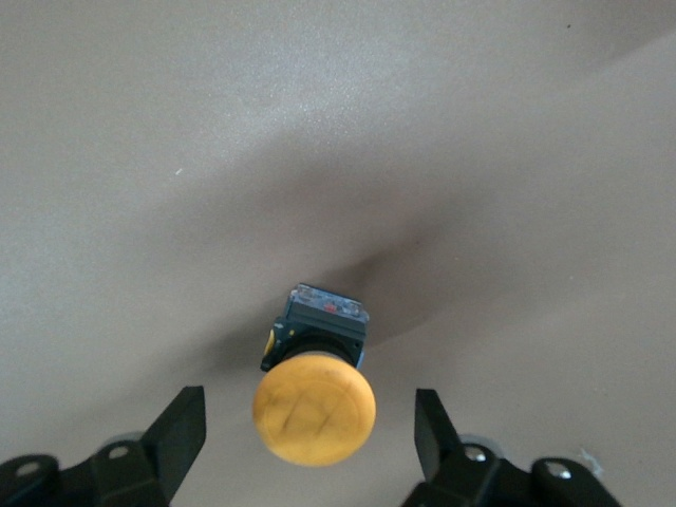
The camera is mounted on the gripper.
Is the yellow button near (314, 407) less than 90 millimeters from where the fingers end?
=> yes
